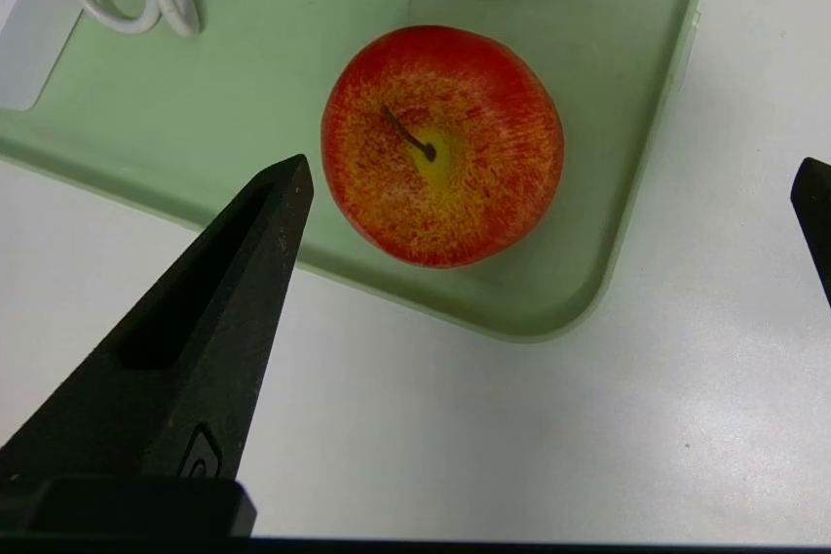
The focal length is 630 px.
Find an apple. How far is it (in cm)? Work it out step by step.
Pixel: (439, 123)
Edge pixels: (321, 147), (563, 147)
Apparent span = 563 - 321 = 242 px
Real span ≈ 7.4 cm
Depth = focal length * real span / apparent span = 630 * 7.4 / 242 = 19.3 cm
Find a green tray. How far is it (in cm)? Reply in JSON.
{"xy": [167, 113], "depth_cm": 28.1}
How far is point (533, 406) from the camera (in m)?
0.253
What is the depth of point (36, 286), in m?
0.300
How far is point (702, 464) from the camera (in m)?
0.240
